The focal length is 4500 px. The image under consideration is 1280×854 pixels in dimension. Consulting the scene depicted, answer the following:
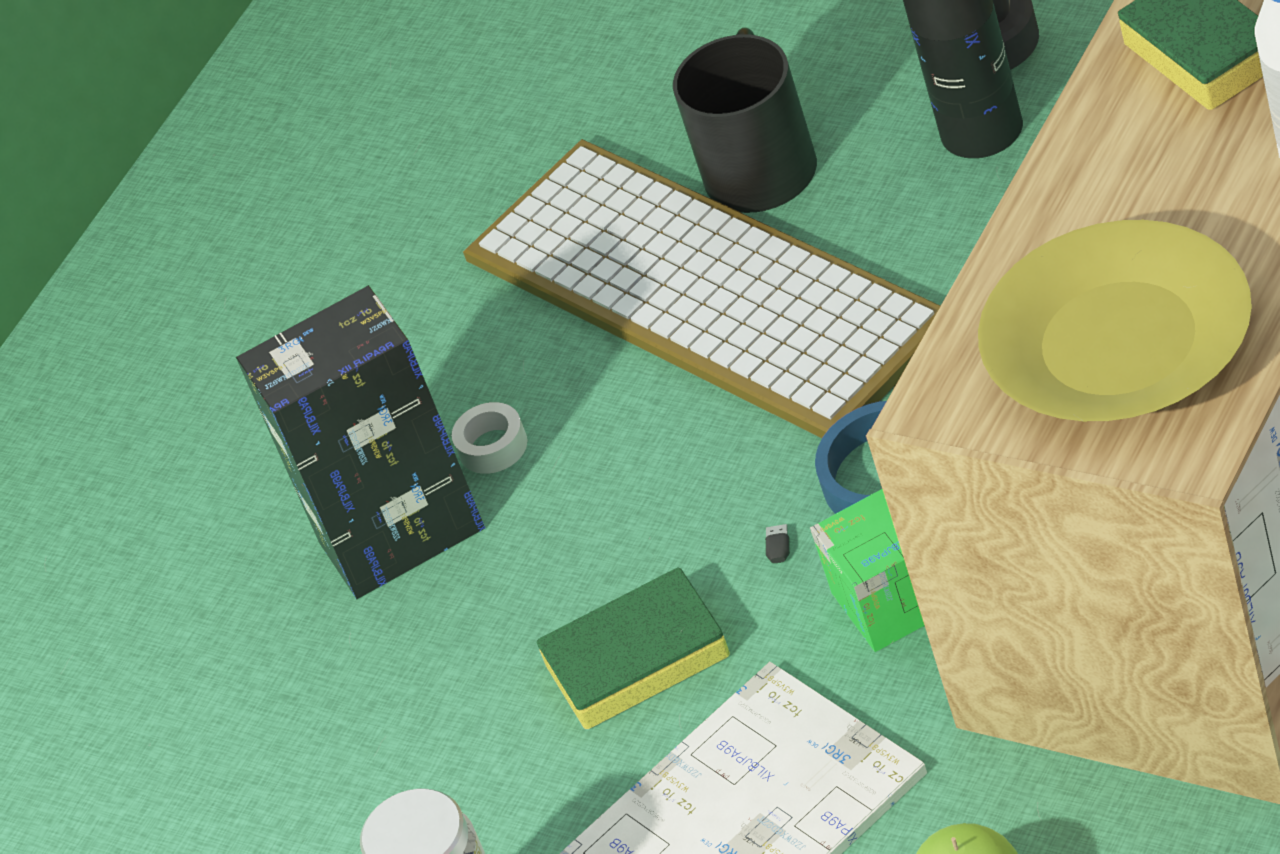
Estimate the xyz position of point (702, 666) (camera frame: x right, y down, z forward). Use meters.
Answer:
(0.041, 0.155, 2.922)

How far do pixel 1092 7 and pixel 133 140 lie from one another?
72.9cm

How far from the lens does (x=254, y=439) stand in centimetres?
317.4

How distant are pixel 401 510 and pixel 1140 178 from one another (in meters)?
0.58

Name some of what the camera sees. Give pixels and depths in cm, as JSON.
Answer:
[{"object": "plug", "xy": [777, 543], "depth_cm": 297.3}, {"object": "keyboard", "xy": [706, 288], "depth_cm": 314.1}]

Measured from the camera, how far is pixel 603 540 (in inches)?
119.14

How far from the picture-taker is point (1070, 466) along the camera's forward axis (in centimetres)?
259.1

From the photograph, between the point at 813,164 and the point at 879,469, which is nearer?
the point at 879,469

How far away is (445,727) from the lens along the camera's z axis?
116.05 inches

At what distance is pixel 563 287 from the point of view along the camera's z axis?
318.1 cm

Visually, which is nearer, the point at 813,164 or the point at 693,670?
the point at 693,670

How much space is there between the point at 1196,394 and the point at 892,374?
468 millimetres

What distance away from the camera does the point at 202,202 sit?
3.36 m

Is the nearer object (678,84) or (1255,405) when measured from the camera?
(1255,405)

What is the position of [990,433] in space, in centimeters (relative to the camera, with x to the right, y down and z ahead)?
(20.4, 0.4, 262.4)

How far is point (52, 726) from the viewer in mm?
3034

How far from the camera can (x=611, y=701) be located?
2.91 m

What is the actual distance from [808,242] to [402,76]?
39.9 cm
